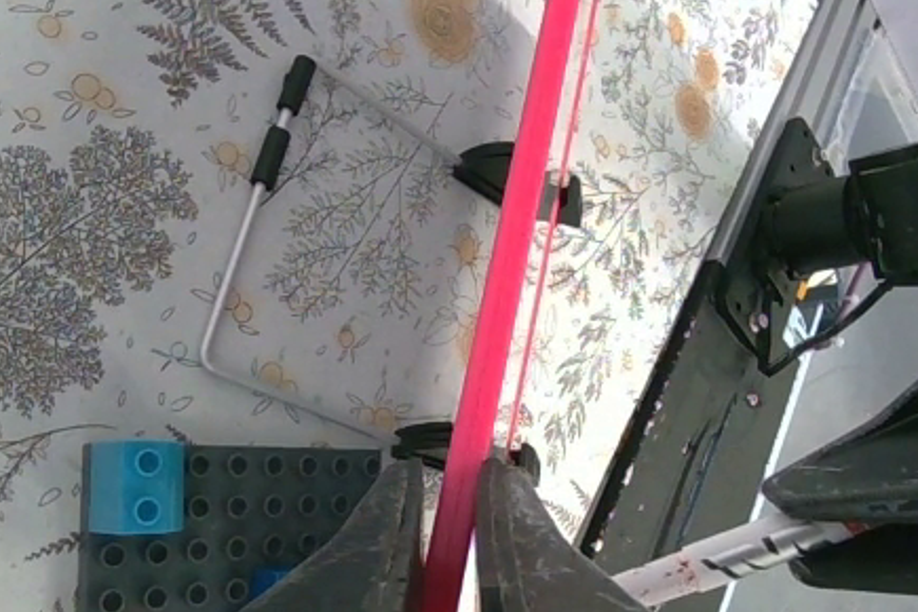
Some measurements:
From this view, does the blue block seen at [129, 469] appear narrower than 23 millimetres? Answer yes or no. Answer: no
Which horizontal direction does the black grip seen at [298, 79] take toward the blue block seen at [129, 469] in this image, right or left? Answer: left
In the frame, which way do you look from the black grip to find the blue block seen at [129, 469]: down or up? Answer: down
